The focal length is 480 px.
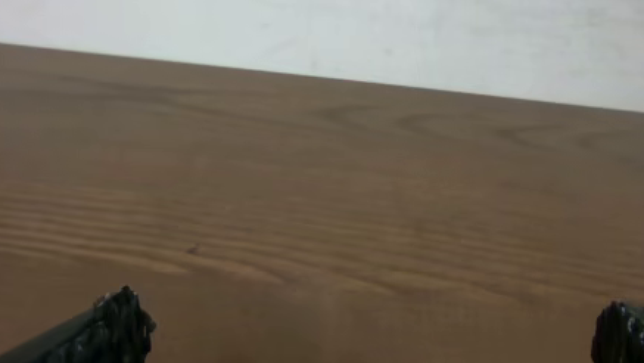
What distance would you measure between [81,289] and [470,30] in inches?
18.76

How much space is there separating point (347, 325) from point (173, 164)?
0.221 meters

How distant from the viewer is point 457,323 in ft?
0.991

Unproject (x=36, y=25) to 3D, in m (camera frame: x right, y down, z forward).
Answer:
(-0.350, -0.192, 0.615)

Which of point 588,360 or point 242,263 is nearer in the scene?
point 588,360

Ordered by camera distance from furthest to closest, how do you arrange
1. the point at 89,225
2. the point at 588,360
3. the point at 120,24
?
the point at 120,24
the point at 89,225
the point at 588,360

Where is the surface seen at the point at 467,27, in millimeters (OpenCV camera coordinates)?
(176, -185, 554)

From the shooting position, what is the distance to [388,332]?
29.5 centimetres

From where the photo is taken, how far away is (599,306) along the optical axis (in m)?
0.317

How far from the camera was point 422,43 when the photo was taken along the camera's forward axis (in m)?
0.571

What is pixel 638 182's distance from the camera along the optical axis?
449mm

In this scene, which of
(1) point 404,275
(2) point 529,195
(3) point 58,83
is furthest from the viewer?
(3) point 58,83

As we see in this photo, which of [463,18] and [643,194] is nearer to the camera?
[643,194]

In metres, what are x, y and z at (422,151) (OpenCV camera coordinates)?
(0.101, -0.030, 0.473)

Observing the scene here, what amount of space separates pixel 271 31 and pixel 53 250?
35.5cm

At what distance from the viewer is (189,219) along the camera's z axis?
1.226 ft

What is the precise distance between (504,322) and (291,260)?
0.490 ft

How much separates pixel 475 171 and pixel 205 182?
0.246 metres

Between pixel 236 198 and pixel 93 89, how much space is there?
0.256m

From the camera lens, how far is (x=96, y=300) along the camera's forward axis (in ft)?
1.012

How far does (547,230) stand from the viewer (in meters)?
0.382

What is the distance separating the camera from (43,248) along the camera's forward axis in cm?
34.2

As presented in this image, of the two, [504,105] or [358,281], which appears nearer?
[358,281]
